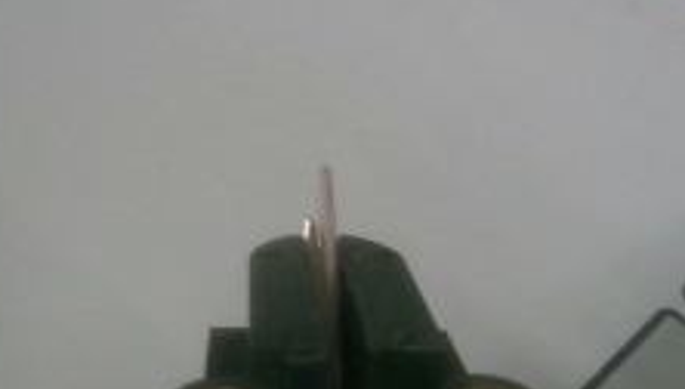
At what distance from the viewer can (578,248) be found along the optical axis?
0.725ft

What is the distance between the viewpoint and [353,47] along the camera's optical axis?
0.276m

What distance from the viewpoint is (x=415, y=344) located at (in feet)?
0.250

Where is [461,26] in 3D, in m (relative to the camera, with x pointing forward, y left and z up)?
(0.286, -0.047, 0.068)

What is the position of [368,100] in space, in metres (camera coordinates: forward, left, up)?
(0.258, -0.009, 0.035)

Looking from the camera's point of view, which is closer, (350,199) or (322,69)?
(350,199)

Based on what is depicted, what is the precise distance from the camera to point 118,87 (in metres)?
0.256

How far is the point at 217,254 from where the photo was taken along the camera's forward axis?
21.0cm

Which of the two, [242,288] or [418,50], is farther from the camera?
[418,50]

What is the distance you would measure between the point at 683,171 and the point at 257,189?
0.145 meters

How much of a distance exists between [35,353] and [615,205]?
19.0 centimetres

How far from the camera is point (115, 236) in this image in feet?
0.697

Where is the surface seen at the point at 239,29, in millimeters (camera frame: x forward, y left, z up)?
(280, 43, 68)

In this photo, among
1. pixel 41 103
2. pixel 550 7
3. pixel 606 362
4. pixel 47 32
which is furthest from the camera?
pixel 550 7

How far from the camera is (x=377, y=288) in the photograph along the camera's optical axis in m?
0.088

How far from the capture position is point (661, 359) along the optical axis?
16.5cm

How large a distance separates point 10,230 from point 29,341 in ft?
0.145

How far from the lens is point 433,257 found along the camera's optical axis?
0.706ft

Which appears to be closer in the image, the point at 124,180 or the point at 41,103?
the point at 124,180

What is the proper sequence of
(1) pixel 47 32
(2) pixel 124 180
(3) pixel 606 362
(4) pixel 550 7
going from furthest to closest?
(4) pixel 550 7
(1) pixel 47 32
(2) pixel 124 180
(3) pixel 606 362

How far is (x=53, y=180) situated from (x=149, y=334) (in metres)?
0.073

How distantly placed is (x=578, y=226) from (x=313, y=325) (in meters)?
0.166
